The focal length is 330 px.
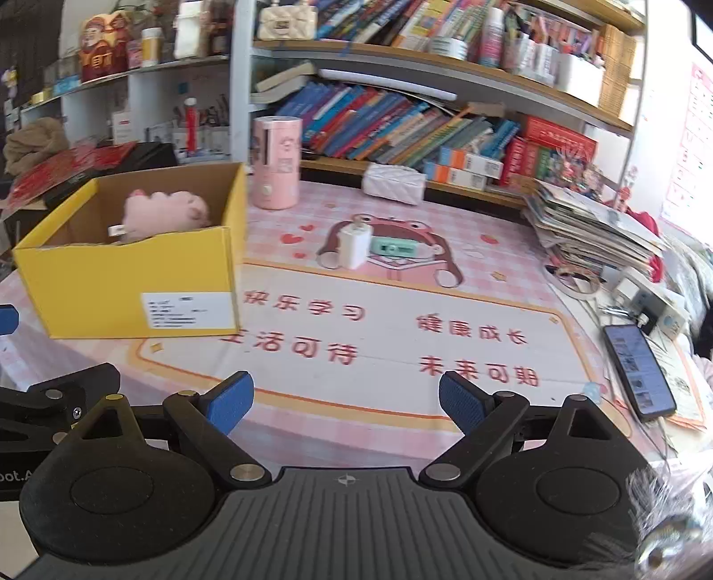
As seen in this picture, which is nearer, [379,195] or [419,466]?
[419,466]

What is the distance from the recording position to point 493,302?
0.412 m

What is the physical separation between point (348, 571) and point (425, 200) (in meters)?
0.764

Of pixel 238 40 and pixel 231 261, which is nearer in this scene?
pixel 231 261

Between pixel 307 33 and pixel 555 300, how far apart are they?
701 millimetres

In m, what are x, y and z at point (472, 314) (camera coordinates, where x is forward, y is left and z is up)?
(0.386, -0.155, -0.022)

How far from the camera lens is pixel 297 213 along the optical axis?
1.875ft

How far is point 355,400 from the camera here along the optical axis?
0.898 ft

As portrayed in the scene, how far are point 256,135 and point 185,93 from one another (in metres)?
0.708

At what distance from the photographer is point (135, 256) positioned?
0.241 metres

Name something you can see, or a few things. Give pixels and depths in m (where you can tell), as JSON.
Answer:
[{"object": "white quilted pouch", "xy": [392, 183], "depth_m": 0.630}, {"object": "tape roll", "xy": [579, 286], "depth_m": 0.463}, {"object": "pink cylinder appliance", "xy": [276, 163], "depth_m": 0.524}, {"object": "phone", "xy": [637, 370]}, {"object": "white charger block", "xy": [354, 246], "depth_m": 0.418}]

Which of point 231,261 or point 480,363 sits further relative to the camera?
point 480,363

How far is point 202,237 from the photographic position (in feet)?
0.817

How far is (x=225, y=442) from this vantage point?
6.5 cm

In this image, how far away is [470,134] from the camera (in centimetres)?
67.8

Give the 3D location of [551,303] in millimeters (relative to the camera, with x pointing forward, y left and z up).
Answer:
(427, -305, -11)

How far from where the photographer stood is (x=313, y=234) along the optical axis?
0.511 meters

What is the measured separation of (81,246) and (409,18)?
759 mm
